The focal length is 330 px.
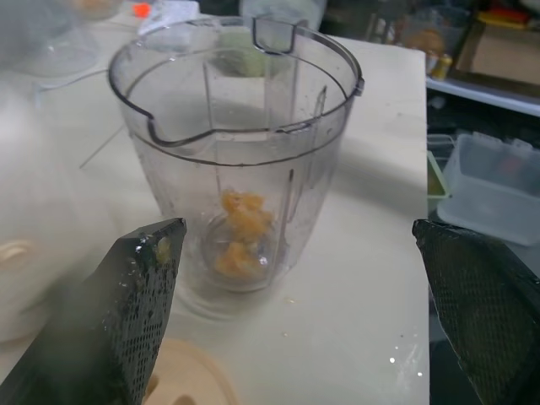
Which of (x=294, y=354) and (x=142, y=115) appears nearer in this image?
(x=142, y=115)

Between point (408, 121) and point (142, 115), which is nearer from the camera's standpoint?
point (142, 115)

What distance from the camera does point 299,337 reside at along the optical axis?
25.6 cm

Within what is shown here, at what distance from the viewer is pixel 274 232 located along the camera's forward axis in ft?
0.693

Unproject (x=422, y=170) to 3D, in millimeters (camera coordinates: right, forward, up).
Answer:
(187, 406, 43)

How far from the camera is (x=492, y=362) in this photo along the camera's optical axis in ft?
0.215

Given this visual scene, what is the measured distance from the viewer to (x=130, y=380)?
0.203ft

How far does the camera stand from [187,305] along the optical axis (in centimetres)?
27.2

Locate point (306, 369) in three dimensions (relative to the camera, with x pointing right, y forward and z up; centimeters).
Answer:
(2.7, 24.0, -12.0)

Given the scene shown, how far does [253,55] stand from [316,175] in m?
0.107

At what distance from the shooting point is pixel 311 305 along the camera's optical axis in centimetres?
27.5

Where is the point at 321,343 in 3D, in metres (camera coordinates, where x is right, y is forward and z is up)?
(0.040, 0.254, -0.107)

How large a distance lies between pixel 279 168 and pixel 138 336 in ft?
0.343

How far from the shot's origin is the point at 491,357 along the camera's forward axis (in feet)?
0.216

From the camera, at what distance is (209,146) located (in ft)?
0.450

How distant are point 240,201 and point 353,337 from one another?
0.513 ft

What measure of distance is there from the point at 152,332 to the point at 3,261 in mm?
200

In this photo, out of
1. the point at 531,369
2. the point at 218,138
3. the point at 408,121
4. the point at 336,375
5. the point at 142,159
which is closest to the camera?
the point at 531,369

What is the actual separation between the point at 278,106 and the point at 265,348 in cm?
18.1

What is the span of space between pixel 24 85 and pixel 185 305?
47.5 cm

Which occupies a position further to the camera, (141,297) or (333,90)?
(333,90)

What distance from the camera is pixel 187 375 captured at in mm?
214

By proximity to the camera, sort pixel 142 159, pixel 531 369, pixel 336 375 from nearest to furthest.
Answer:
pixel 531 369, pixel 142 159, pixel 336 375
